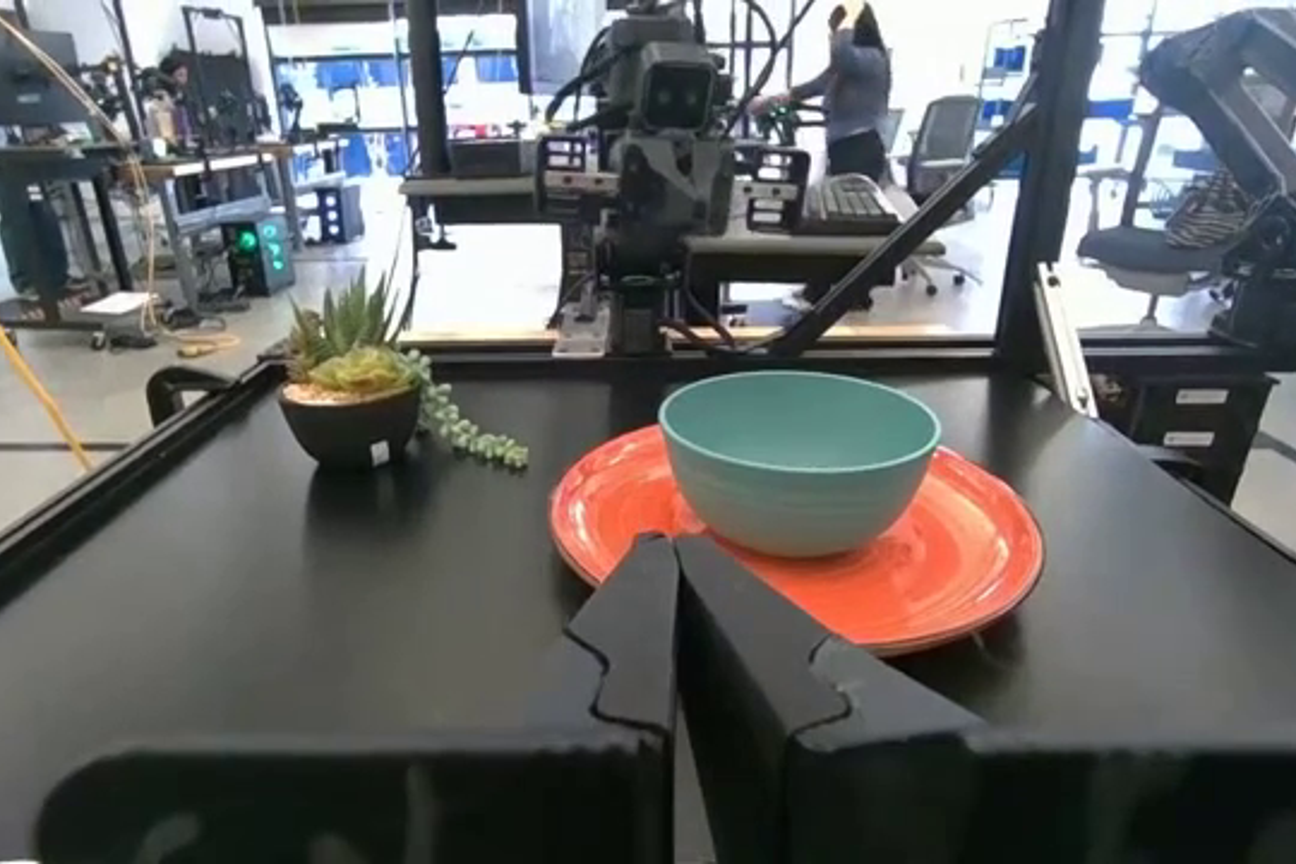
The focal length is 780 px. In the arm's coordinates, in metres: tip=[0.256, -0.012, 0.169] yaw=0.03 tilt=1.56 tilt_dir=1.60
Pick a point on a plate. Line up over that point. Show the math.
Plate: pixel (925, 562)
Spot straight below the gripper: below the image
Gap right in the image ~ 0.156 m
Gap up in the image ~ 0.271 m
Image right, in the arm's axes = (cos(yaw), sin(yaw)) = (cos(0.03), sin(0.03)) = (1.000, 0.030)
Image up, in the arm's axes = (-sin(yaw), cos(yaw)) = (-0.030, 1.000)
Move = gap right * image right + gap up * image up = 0.156 * (1.000, 0.030) + 0.271 * (-0.030, 1.000) = (0.148, 0.276) m
Target = tip + move = (0.256, -0.012) + (0.148, 0.276) = (0.404, 0.264) m
Distance to move = sqrt(0.148**2 + 0.276**2) = 0.313 m
Already lined up (within 0.02 m)? 0.313 >= 0.02, so no
